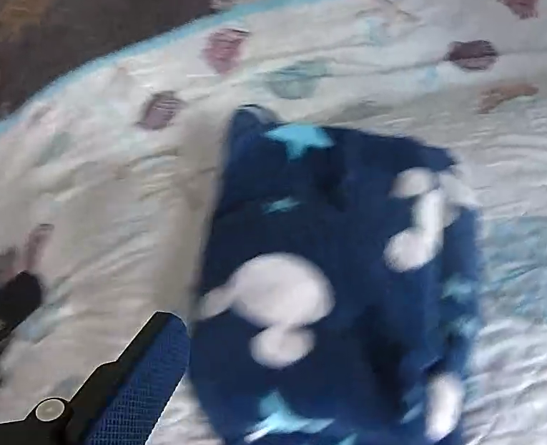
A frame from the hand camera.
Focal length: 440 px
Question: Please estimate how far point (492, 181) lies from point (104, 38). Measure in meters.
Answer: 0.918 meters.

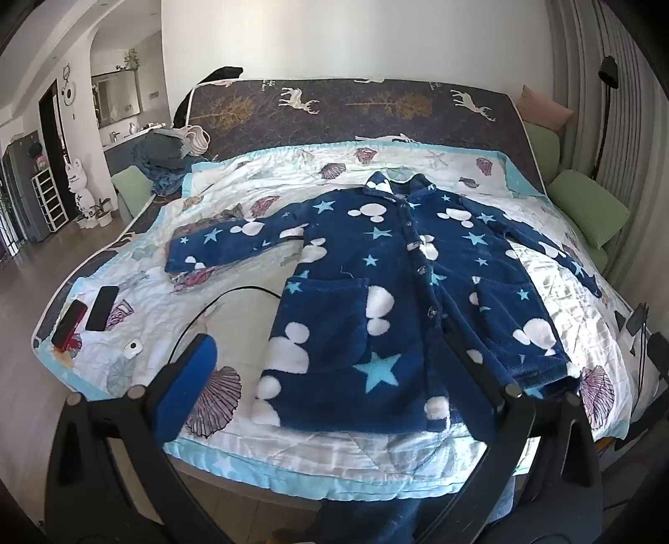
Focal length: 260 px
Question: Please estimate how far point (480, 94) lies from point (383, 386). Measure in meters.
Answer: 1.583 meters.

